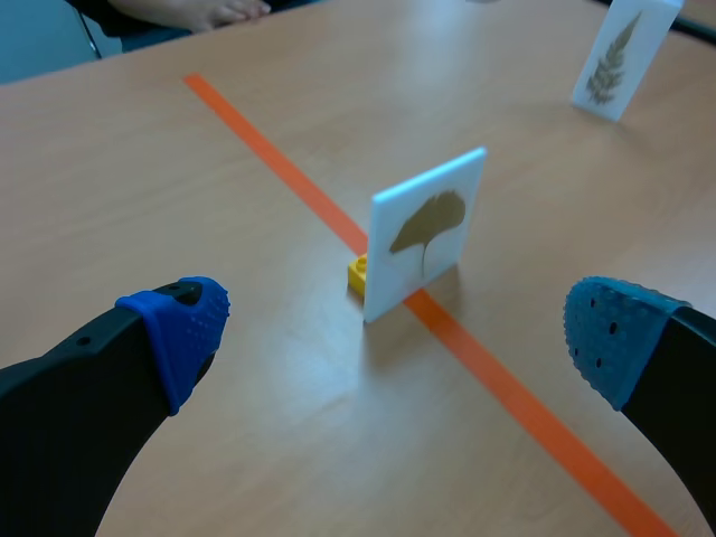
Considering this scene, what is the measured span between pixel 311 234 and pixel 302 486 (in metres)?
0.18

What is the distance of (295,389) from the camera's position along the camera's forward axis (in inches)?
10.39

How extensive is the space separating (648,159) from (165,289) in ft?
1.55

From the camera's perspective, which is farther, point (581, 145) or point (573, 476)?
point (581, 145)

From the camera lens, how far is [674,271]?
333 mm

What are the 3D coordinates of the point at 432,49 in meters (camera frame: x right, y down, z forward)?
(0.088, -0.286, 0.548)

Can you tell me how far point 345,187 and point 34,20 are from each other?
2.708 ft

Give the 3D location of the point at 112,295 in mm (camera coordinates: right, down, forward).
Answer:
(-172, 13, 302)

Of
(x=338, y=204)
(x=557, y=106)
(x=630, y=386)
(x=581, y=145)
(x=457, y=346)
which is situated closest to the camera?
(x=630, y=386)

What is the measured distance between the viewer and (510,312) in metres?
0.30

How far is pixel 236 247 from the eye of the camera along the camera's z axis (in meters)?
0.33

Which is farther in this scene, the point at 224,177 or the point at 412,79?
the point at 412,79

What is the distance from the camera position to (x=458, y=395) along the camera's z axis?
0.869 ft

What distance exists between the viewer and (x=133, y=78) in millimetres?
481

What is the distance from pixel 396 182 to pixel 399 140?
0.06 metres

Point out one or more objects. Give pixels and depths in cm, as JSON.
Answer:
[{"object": "card", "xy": [427, 229], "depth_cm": 27.4}]

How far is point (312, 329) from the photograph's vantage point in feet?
0.95

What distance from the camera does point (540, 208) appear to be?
1.222 ft
